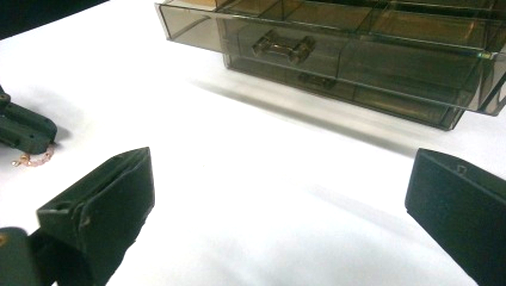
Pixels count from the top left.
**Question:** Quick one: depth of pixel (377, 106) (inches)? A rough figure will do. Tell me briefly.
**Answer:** Around 9 inches.

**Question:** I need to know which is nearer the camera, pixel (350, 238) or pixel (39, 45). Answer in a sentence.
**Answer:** Pixel (350, 238) is closer.

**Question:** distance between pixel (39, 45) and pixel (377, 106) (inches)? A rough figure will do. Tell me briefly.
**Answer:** 20 inches

